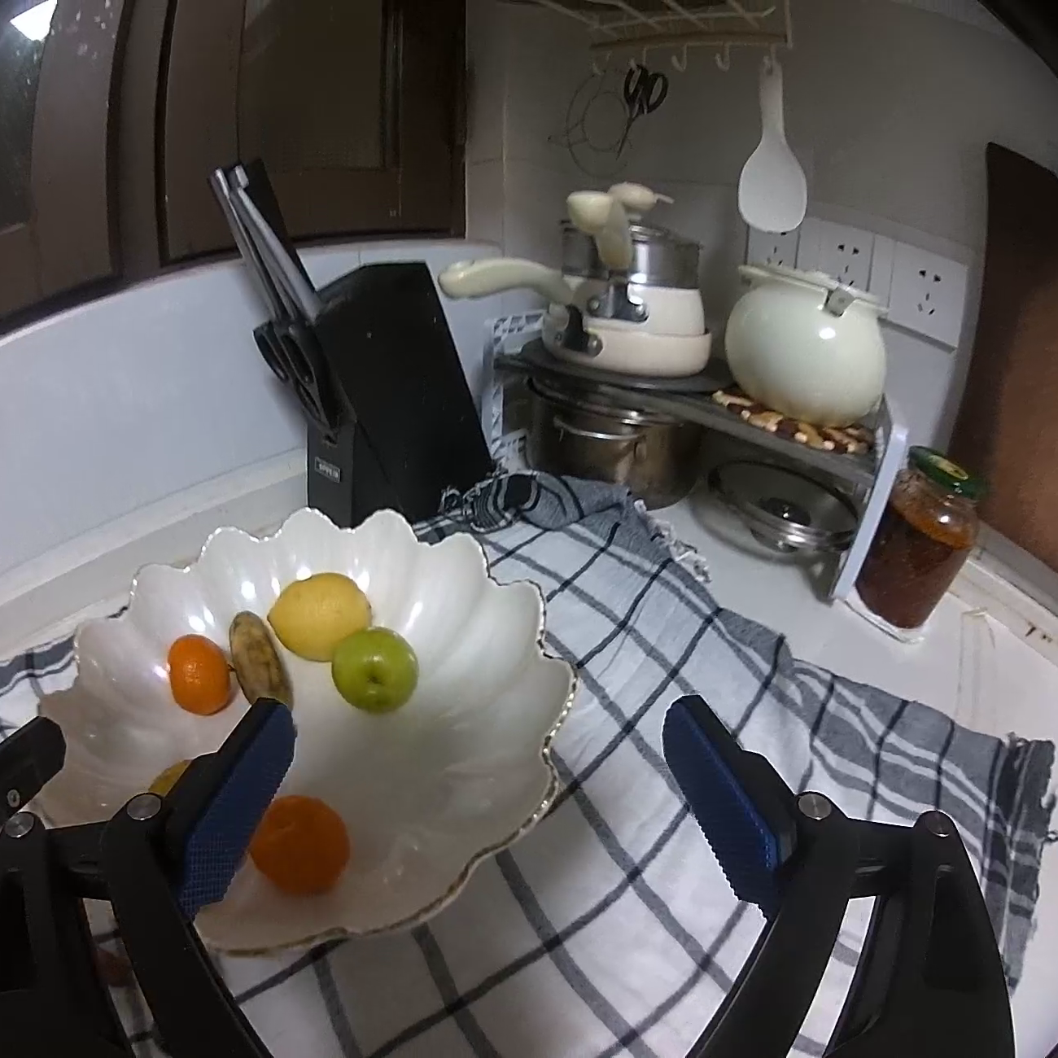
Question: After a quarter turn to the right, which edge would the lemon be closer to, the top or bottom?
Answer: top

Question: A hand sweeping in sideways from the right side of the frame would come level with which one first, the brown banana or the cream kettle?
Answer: the cream kettle

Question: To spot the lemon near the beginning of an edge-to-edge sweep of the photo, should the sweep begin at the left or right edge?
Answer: left

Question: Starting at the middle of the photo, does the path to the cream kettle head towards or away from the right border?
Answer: towards

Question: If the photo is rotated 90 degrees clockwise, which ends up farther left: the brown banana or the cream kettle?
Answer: the brown banana

